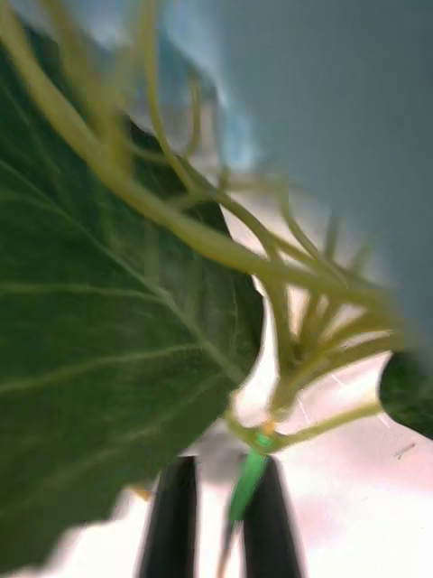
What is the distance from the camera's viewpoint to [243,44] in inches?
2.70

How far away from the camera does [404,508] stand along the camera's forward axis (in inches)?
4.27

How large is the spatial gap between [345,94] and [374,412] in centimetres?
7.9

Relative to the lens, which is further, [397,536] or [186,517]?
[397,536]

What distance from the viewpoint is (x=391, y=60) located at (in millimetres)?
66

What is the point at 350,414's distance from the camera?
0.097m

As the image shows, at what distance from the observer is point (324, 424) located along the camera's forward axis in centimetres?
9.9

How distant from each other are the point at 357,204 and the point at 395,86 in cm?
2.3

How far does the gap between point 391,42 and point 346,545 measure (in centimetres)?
14.2

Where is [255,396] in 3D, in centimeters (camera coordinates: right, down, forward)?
(1.2, 2.9, 9.8)

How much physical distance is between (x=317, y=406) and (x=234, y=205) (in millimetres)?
59

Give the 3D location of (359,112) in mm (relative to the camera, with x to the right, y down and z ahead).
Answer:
(29, -35, 70)

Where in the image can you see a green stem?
(248, 478)

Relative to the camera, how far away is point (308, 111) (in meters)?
0.071

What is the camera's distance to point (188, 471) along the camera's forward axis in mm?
91

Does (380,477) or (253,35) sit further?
(380,477)

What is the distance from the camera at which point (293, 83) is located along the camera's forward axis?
69mm

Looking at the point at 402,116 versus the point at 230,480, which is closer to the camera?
the point at 402,116
